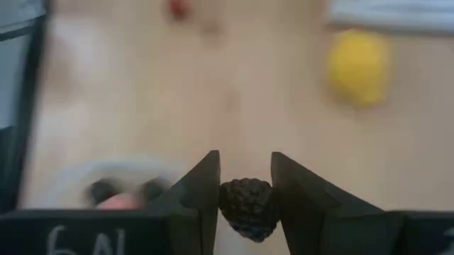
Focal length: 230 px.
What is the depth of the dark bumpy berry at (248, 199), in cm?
8.4
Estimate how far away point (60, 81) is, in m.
0.28
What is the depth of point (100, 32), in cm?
29.0
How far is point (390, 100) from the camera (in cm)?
19.2
